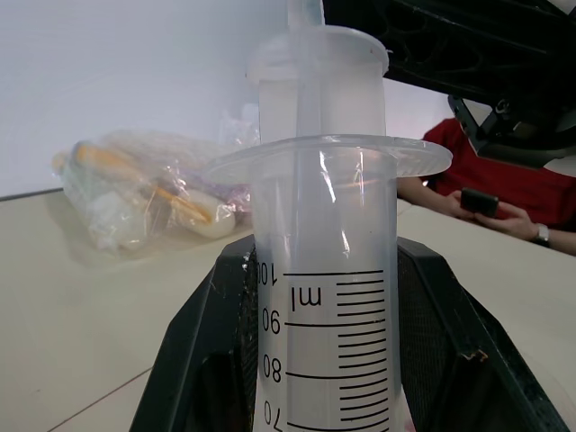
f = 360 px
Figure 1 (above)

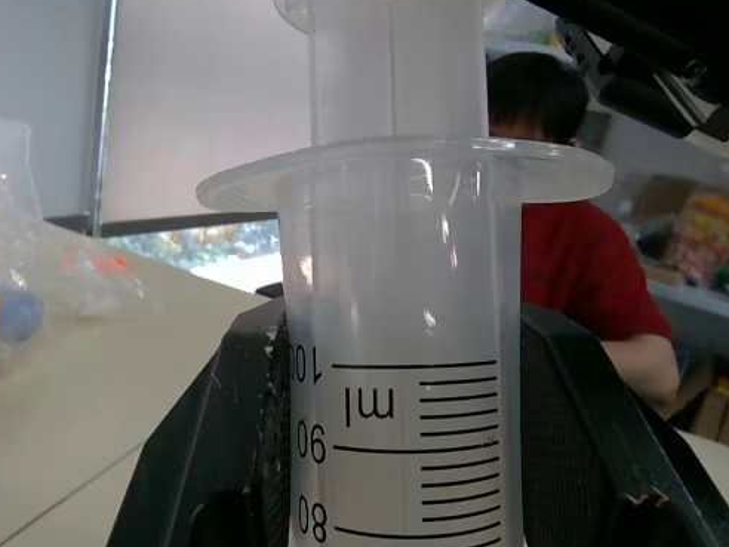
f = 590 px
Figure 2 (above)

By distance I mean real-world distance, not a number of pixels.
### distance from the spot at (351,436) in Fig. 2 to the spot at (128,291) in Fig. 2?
0.425m

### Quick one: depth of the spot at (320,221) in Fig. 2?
0.080m

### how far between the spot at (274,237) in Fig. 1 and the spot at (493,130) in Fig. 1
0.075m

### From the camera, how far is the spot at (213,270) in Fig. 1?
0.076m

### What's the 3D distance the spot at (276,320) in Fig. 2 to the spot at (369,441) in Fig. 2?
0.021m

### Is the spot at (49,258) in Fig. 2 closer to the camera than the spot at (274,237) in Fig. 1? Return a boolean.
False

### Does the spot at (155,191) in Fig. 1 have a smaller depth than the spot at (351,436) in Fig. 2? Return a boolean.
False

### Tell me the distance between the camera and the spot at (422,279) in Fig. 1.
0.071m

